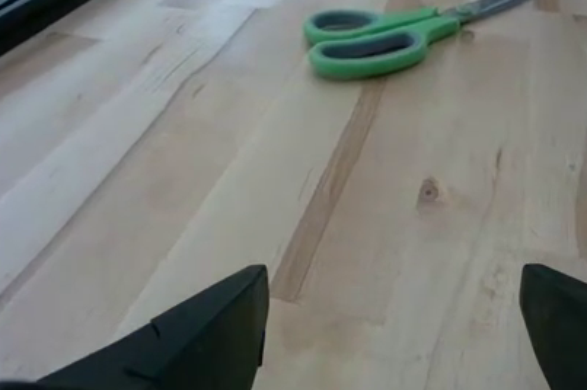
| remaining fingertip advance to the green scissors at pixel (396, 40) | 20.3 cm |
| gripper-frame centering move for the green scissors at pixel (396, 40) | right by 1.4 cm, up by 4.9 cm |
